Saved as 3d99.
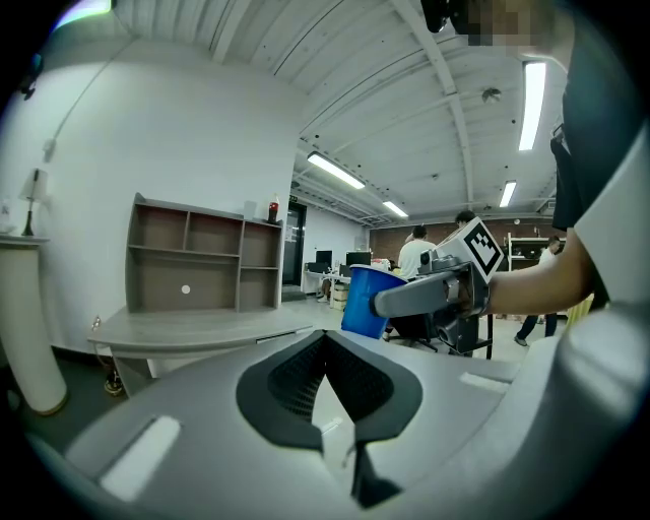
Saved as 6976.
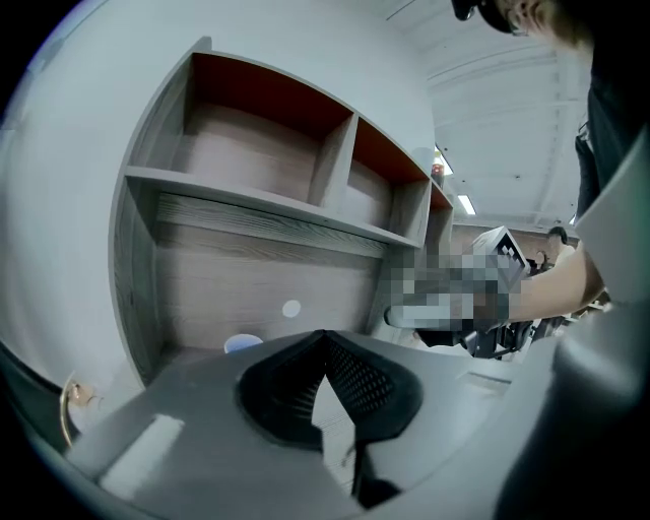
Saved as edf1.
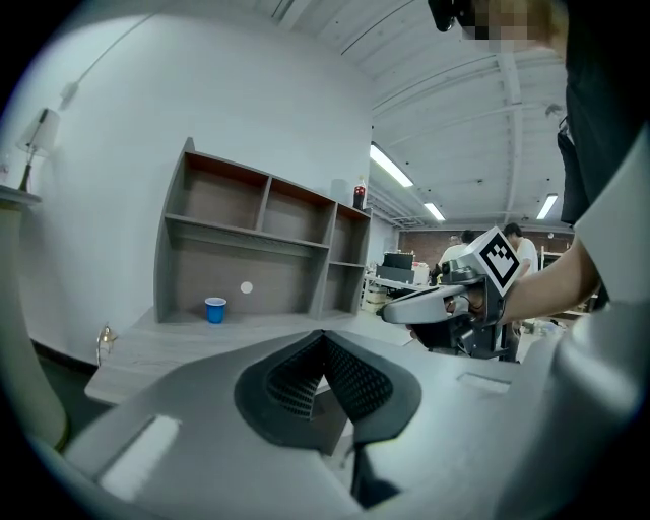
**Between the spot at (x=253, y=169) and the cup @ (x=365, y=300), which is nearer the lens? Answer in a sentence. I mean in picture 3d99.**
That's the cup @ (x=365, y=300).

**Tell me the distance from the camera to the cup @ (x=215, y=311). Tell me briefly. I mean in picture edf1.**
Approximately 0.45 metres.

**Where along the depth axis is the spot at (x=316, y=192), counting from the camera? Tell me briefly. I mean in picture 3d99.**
Approximately 3.98 metres.

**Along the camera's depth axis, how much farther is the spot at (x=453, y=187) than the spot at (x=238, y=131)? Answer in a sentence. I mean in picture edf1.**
The gap is 2.09 metres.

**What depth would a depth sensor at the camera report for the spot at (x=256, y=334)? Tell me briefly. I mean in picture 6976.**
Maybe 0.34 metres.

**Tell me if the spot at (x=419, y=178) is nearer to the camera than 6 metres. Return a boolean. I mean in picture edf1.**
True

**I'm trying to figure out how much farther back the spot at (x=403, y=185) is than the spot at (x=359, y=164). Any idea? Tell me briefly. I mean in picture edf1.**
Approximately 1.47 metres.

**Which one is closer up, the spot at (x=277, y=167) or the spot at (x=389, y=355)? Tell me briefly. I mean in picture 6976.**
the spot at (x=389, y=355)

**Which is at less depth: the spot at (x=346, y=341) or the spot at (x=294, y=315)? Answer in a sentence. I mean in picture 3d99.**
The spot at (x=346, y=341) is closest.

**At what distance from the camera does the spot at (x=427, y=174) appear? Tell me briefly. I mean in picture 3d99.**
Around 2.56 metres.

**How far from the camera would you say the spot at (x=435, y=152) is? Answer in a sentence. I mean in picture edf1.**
Its depth is about 1.91 metres.

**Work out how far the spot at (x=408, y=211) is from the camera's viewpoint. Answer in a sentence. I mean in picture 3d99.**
I'd estimate 4.53 metres.

